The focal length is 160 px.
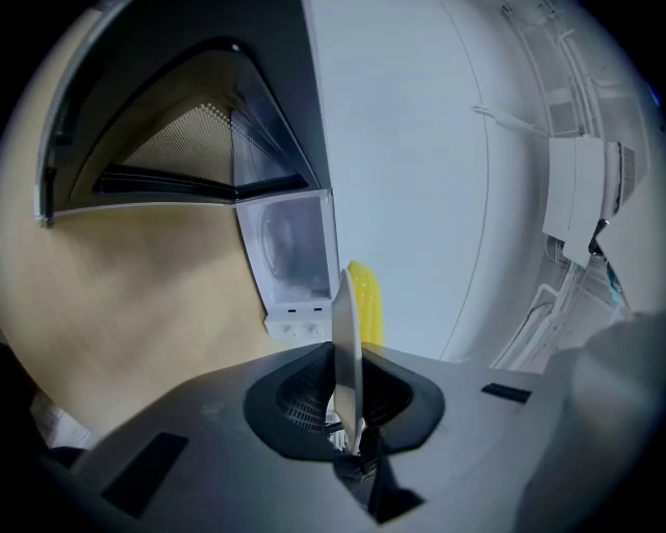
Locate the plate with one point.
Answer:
(343, 333)

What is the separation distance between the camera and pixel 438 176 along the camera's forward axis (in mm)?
754

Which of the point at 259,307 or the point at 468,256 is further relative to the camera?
the point at 468,256

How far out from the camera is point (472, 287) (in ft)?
3.568

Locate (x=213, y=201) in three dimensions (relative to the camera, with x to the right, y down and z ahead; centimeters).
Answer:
(-21.8, -11.6, 23.0)

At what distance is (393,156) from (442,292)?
3.378ft

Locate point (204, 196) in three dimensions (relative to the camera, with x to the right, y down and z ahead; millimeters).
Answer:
(-201, -107, 189)

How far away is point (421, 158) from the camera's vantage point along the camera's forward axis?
28.17 inches

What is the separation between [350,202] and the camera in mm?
819

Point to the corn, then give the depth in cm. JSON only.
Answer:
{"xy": [363, 302], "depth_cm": 12.1}

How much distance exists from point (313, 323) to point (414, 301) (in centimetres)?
97.8

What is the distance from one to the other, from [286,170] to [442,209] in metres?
0.997

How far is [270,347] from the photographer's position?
0.443 meters

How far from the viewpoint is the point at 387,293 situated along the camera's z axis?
1069 mm

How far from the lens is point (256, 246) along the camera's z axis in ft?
1.202

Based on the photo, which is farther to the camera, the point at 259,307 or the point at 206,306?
the point at 259,307

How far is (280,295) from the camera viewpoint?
42.2 centimetres

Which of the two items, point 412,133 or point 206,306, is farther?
point 412,133

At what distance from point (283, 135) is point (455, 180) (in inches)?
43.60
